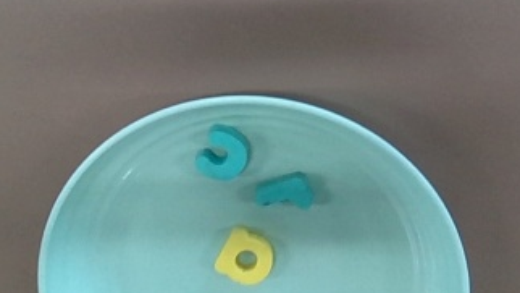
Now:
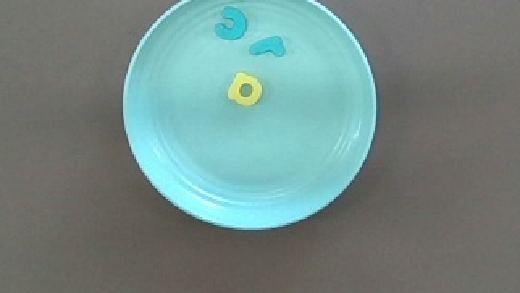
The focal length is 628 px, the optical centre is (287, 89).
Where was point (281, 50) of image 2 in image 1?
[307, 199]
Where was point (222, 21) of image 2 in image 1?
[207, 147]
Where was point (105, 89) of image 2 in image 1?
[19, 242]
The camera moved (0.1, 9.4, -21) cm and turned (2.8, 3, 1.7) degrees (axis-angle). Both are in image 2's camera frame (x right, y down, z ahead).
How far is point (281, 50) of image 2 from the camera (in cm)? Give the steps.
Match in image 1: (307, 199)
Lens distortion: small
Corrected for the turn = (307, 199) rotated by (-2.8, -3, -1.7) degrees = (278, 231)
Disparity in y = 231 − 50 = 181 px
Pixels from centre = 231 − 89 = 142 px
Depth = (focal length × move down − pixels from centre × move ahead) / disparity = (628 × 9.4 − 142 × (-21)) / 181 = (5903.2 − (-2982)) / 181 = 8885.2 / 181 = 49.1 cm
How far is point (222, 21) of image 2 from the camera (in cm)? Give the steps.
Match in image 1: (207, 147)
Lens distortion: small
Corrected for the turn = (207, 147) rotated by (-2.8, -3, -1.7) degrees = (175, 182)
Disparity in y = 182 − 21 = 161 px
Pixels from centre = 182 − 89 = 93 px
Depth = (focal length × move down − pixels from centre × move ahead) / disparity = (628 × 9.4 − 93 × (-21)) / 161 = (5903.2 − (-1953)) / 161 = 7856.2 / 161 = 48.8 cm
